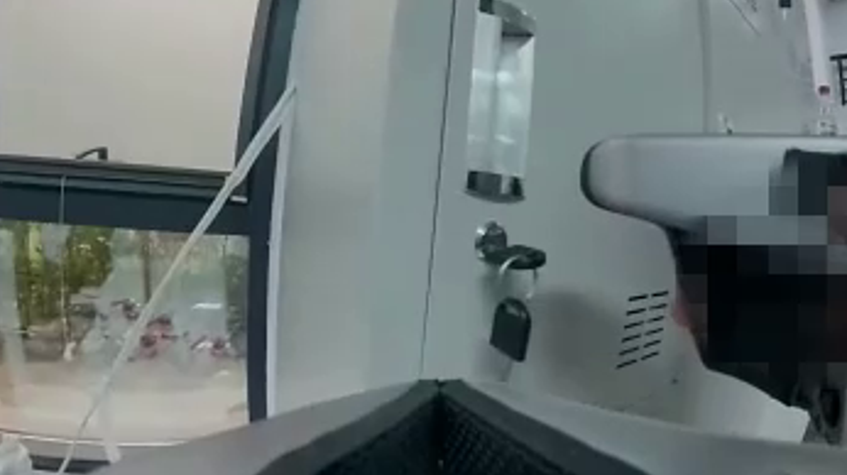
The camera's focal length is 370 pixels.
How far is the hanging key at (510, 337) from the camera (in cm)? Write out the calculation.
True span ≈ 2.9 cm
Edge pixels: (510, 297), (510, 361)
Apparent span = 361 - 297 = 64 px
Depth = focal length · true span / apparent span = 370 · 2.9 / 64 = 16.8 cm
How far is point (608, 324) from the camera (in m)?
0.24
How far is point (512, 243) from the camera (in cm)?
19.6
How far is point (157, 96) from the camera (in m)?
0.74
